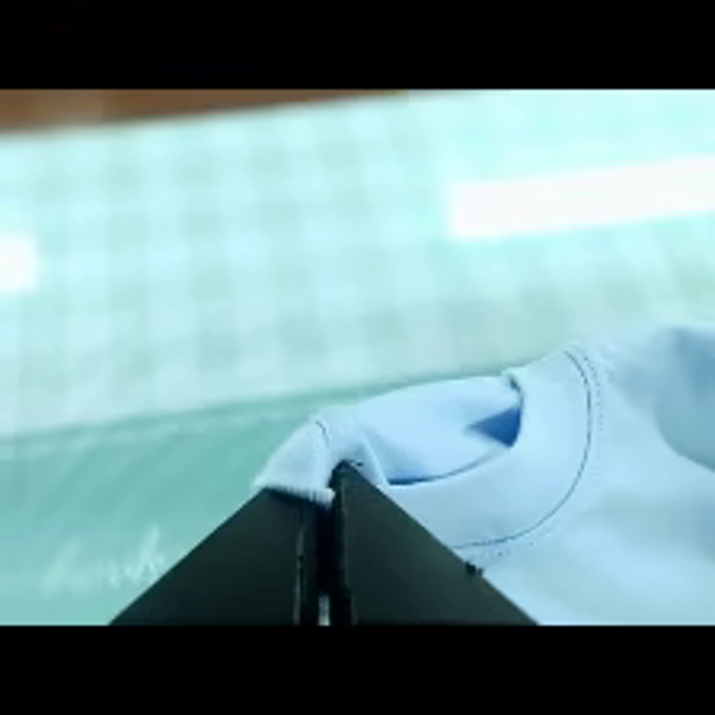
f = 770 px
Which object has the greater depth, point (84, 445) or point (272, 228)? Answer: point (272, 228)
Point (180, 142) is how far from the camera? Measure in inches. Answer: 32.5 in
Estimate the camera's range to point (579, 110). Measure in inches. Answer: 34.0 in
